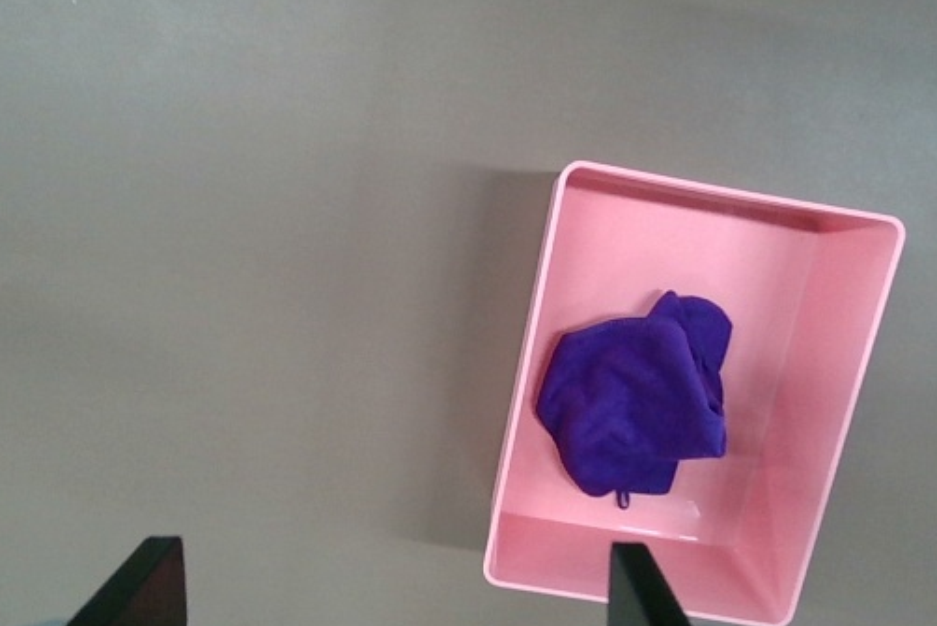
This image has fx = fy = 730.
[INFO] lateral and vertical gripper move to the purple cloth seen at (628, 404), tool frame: right 156 millimeters, down 77 millimeters
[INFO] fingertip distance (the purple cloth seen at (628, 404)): 447 millimeters
